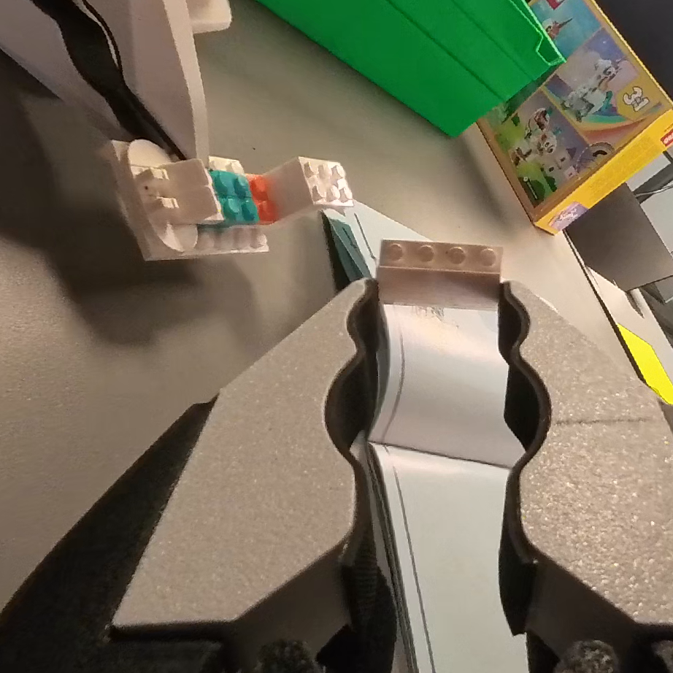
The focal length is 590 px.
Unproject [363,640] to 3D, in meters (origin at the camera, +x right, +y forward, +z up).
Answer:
(0.010, 0.162, -0.083)

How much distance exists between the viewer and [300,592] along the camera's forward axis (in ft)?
0.227

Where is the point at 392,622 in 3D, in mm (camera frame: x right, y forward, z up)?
(18, 170, -83)

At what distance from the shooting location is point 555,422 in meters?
0.086

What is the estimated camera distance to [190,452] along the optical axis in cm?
9.1

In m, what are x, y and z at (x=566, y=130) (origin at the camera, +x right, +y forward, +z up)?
(0.201, 0.476, 0.177)

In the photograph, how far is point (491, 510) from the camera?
0.730ft

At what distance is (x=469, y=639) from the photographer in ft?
0.593

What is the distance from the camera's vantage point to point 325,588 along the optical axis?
71 millimetres

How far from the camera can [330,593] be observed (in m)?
0.071

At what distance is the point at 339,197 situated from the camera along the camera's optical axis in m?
0.205

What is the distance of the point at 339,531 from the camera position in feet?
0.244
